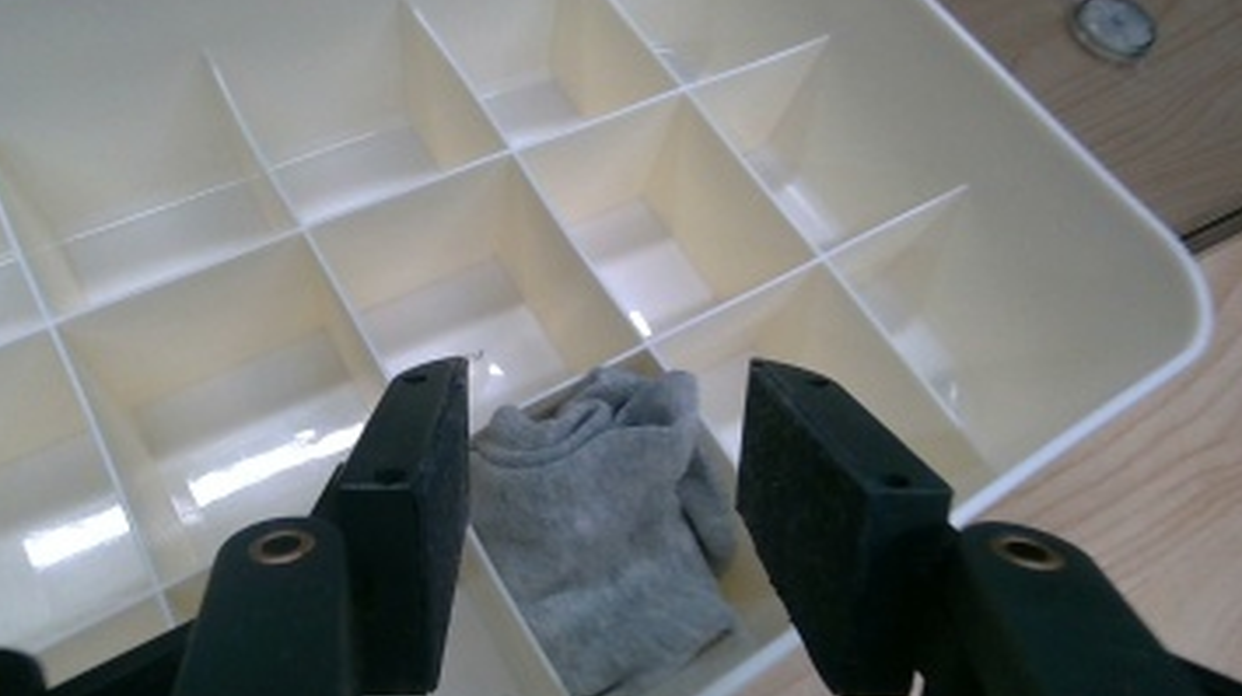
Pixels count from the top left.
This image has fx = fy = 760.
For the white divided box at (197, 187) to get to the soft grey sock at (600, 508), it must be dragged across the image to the right.
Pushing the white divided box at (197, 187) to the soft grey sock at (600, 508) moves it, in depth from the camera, closer
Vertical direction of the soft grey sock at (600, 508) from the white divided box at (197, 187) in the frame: down
